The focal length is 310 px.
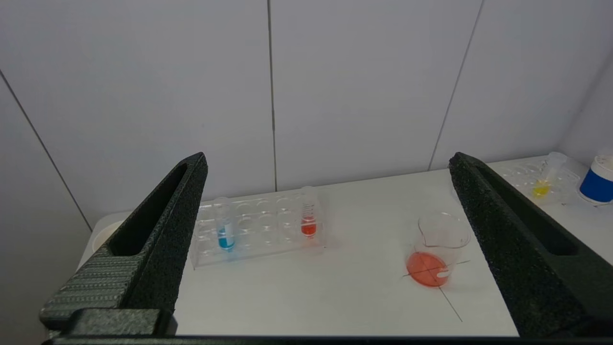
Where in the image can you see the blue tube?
[224,230]

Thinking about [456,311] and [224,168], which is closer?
[456,311]

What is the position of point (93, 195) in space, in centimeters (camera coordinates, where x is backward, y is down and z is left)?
(-61.2, 5.1, 41.9)

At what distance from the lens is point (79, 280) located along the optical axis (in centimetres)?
6.7

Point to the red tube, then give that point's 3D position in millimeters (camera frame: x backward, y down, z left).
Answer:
[309, 213], at (-564, 79, -11)

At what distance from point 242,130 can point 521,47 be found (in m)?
0.603

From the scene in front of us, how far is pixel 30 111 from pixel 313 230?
508 millimetres

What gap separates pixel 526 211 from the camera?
85mm

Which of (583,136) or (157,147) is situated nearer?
(157,147)

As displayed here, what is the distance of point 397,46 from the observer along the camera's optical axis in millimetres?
577

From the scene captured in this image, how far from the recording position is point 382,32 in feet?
1.821

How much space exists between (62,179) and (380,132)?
64.1cm

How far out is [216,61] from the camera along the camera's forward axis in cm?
51.4

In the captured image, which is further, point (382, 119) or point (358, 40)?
point (382, 119)

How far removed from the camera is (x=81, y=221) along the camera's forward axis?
0.642 metres

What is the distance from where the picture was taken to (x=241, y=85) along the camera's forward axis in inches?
21.55

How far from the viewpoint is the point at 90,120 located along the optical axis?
0.523 meters

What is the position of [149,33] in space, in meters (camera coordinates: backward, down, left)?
(-0.470, -0.209, 0.236)

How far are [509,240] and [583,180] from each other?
861 millimetres
